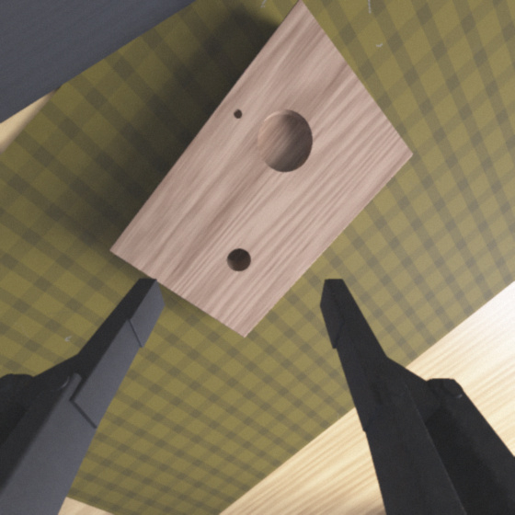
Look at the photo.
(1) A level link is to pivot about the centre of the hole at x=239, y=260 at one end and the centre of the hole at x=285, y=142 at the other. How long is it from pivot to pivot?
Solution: about 7.7 cm
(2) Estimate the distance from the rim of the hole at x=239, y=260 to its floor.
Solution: about 2.2 cm
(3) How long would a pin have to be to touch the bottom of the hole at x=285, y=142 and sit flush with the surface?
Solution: about 0.9 cm
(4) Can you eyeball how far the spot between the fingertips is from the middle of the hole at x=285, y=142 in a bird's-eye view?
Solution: about 8.0 cm
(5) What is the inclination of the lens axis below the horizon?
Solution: about 71°
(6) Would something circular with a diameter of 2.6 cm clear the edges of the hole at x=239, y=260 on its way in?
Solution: no
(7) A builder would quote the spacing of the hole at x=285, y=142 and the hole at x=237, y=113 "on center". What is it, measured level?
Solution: about 3.1 cm
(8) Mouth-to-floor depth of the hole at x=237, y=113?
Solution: about 0.4 cm
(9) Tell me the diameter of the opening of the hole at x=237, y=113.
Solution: about 0.5 cm
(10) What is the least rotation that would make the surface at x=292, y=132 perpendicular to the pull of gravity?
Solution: about 0°
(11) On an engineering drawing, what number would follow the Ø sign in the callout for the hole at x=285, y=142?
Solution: about 3.3 cm
